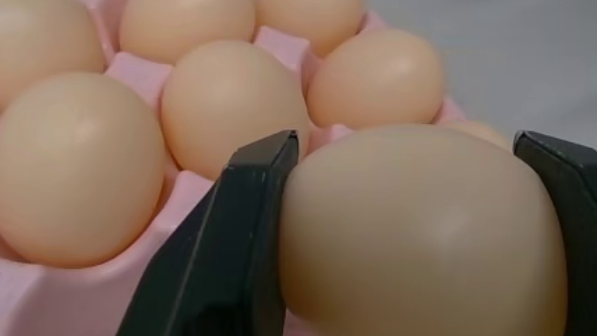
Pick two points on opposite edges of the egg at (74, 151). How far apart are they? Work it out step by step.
True span ≈ 4.3 cm
Endpoints: (63, 267), (83, 72)
Span in the image = √((83 - 63)² + (267 - 72)²) = 196 px
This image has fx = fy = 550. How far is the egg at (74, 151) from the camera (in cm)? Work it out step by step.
Depth = focal length · true span / span in the image = 550 · 4.3 / 196 = 12.1 cm
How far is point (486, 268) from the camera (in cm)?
7.4
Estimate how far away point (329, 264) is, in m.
0.076
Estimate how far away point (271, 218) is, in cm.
7.6
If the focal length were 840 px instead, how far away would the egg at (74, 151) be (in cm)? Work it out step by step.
Depth = focal length · true span / span in the image = 840 · 4.3 / 196 = 18.4 cm
